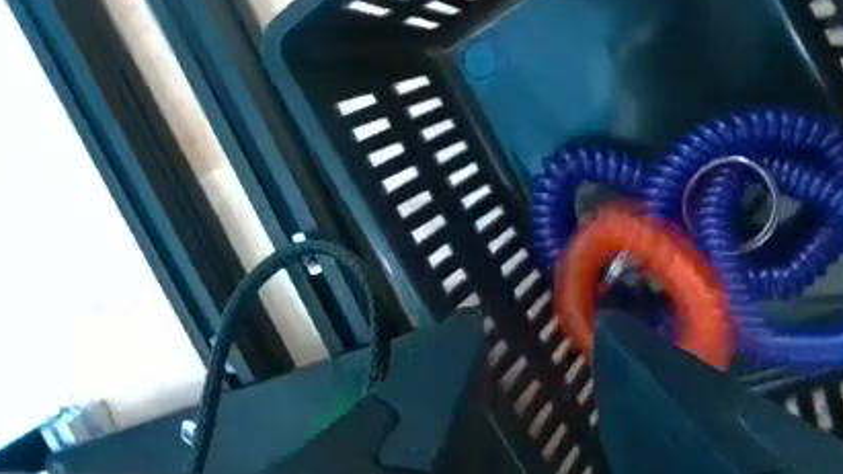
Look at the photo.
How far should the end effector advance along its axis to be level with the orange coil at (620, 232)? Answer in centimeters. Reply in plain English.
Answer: The remaining forward travel before the fingers are even with the orange coil at (620, 232) is 5.4 centimeters.
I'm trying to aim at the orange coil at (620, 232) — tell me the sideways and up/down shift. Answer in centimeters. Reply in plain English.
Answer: To aim the arm at the orange coil at (620, 232), jog it 2.5 centimeters to the right and 0.0 centimeters up.
